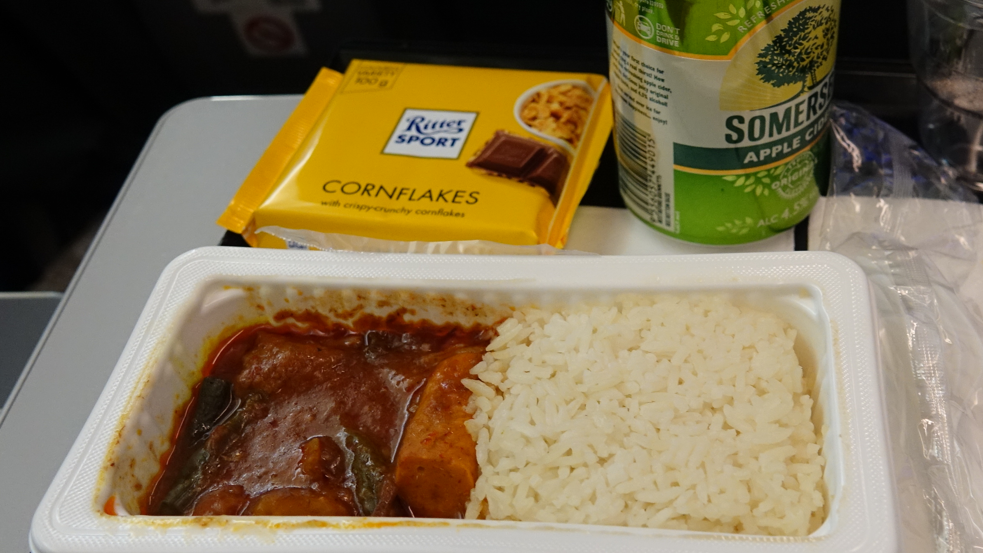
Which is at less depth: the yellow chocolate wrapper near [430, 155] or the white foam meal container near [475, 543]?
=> The white foam meal container
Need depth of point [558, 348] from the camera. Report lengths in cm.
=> About 28.2 cm
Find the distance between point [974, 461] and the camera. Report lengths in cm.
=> About 27.7 cm
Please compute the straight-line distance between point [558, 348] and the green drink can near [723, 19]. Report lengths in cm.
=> About 9.0 cm
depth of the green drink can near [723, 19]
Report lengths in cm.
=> About 27.4 cm
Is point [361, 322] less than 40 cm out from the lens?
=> Yes
